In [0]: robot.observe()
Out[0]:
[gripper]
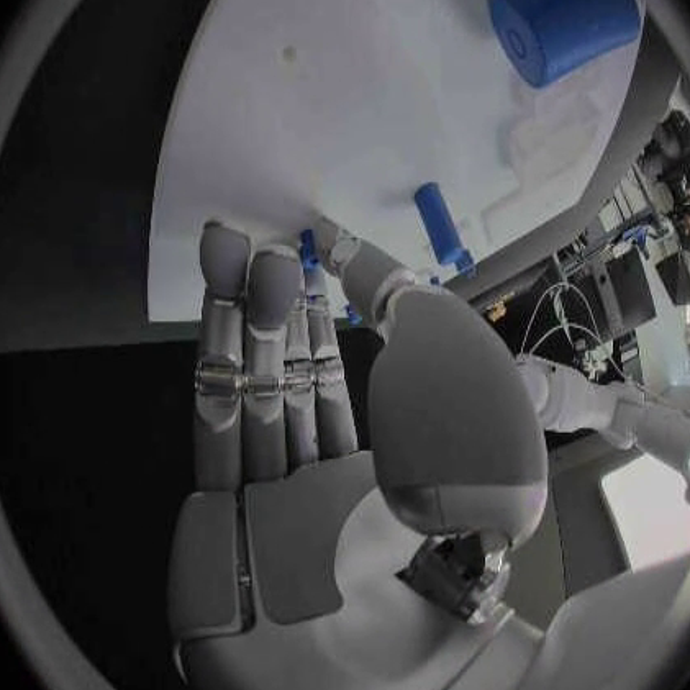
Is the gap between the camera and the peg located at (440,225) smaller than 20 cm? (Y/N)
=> Y
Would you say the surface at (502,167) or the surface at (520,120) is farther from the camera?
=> the surface at (502,167)
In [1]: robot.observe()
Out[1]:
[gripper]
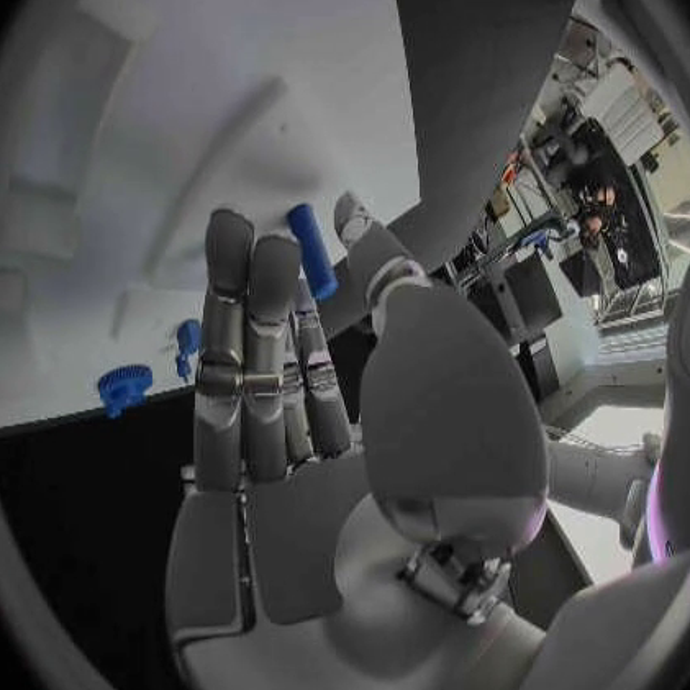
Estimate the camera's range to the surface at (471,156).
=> 15.0 cm
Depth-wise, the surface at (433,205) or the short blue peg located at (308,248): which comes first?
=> the short blue peg located at (308,248)
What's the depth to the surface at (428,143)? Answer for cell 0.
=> 9.3 cm
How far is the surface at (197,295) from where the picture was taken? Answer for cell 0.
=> 14.6 cm
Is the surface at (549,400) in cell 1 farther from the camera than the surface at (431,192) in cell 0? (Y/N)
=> Y
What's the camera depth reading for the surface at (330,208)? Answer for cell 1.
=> 13.6 cm
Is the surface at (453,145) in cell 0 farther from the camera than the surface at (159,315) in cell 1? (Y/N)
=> N
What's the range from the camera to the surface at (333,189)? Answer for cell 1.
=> 12.0 cm
